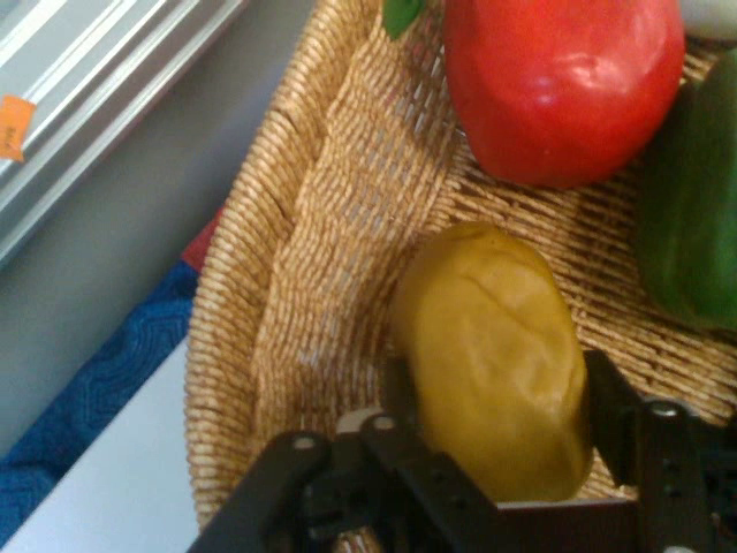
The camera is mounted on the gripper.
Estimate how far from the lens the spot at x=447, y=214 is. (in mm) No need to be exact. 247 millimetres from the camera.
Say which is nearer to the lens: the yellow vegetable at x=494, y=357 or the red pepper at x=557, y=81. That's the yellow vegetable.
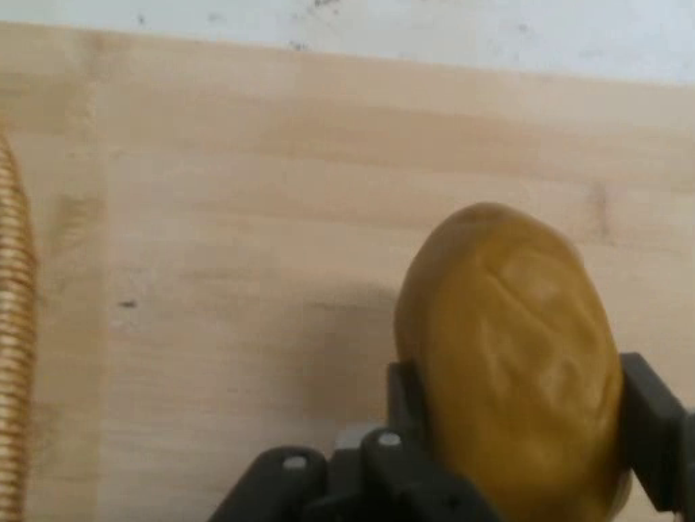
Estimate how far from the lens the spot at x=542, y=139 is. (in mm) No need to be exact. 298 millimetres from the camera.
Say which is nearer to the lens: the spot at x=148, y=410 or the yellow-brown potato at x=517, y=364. That's the yellow-brown potato at x=517, y=364.
